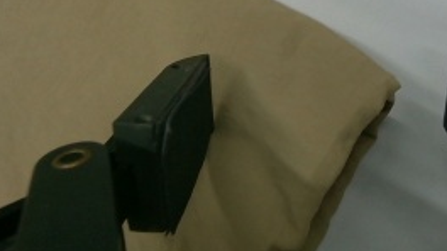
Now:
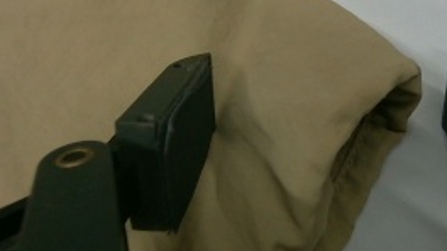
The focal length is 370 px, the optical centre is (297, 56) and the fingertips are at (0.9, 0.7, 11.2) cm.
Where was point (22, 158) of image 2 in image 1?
[21, 167]
